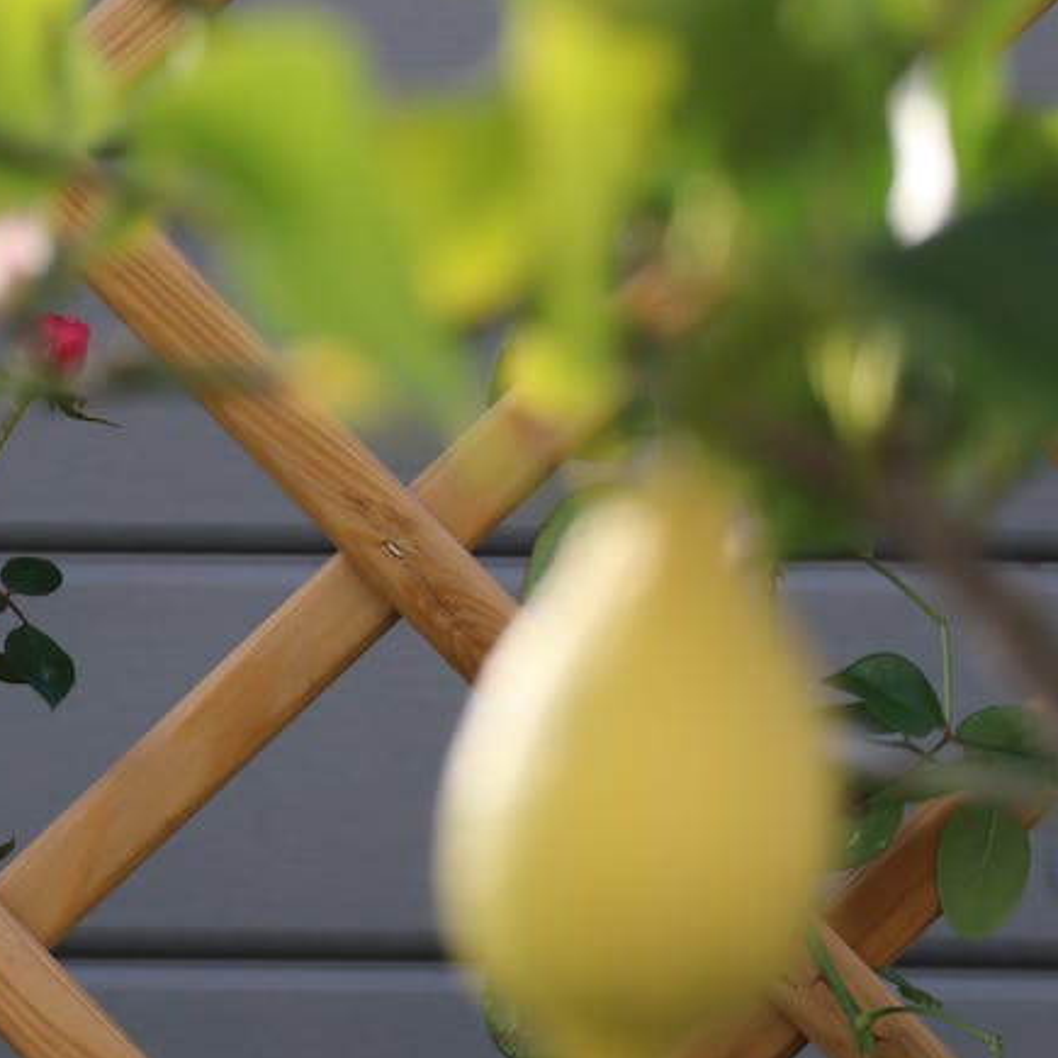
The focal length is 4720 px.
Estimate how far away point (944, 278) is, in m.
0.674
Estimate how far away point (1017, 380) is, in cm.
65.4
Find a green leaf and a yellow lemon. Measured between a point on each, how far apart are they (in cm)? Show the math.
Green leaf: pixel (300, 190), depth ~ 67.6 cm
Yellow lemon: pixel (638, 789), depth ~ 69.9 cm
Gap across the image ~ 10.2 cm
Depth gap = 69.9 - 67.6 = 2.3 cm
Distance = sqrt(gap across the image**2 + depth gap**2) = sqrt(10.2**2 + 2.3**2) = 10.5 cm
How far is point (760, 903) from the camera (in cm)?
69.9
